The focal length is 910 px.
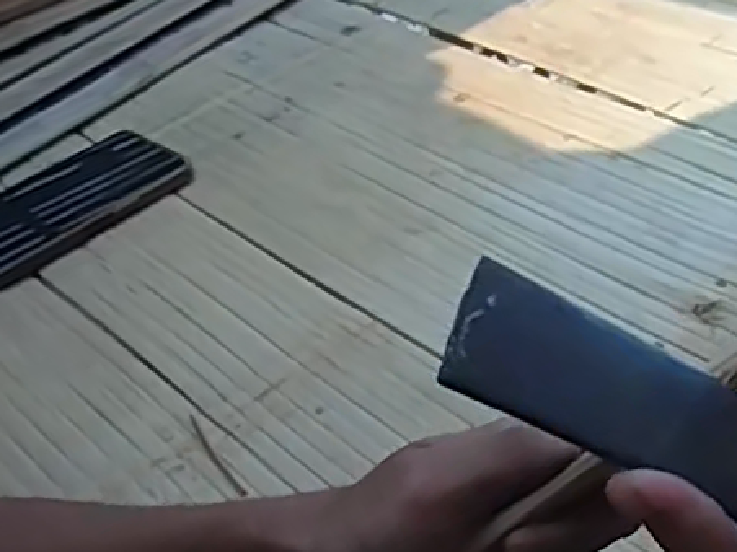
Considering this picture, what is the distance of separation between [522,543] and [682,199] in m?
0.362

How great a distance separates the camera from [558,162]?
609 millimetres

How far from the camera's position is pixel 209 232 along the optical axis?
0.594 m

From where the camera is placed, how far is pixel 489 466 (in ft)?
0.835

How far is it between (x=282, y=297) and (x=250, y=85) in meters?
0.243

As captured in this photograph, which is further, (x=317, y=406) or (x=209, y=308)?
(x=209, y=308)

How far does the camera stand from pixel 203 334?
1.694ft

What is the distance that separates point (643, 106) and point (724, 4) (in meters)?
0.178

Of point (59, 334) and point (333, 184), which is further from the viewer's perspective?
point (333, 184)

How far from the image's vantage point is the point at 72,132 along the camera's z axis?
0.692 m

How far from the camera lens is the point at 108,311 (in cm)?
54.5

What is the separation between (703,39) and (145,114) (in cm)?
43.6

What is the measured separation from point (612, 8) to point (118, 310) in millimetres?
481

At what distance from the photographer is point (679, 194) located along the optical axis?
1.854 feet

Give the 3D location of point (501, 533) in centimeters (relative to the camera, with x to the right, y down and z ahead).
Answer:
(3.8, 7.5, 25.7)

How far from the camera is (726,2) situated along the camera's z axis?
2.504 feet

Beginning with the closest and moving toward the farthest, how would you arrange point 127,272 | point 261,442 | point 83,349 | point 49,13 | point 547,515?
point 547,515
point 261,442
point 83,349
point 127,272
point 49,13

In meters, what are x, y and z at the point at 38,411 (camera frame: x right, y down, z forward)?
(-0.166, 0.070, 0.480)

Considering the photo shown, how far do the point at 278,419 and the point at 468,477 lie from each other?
0.216m

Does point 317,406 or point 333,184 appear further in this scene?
point 333,184

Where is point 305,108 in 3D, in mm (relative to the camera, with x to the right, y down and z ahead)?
(-45, -122, 695)

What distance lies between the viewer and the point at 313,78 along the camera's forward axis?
0.726m

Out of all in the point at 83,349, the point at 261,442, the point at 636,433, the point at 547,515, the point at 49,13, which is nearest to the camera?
the point at 636,433
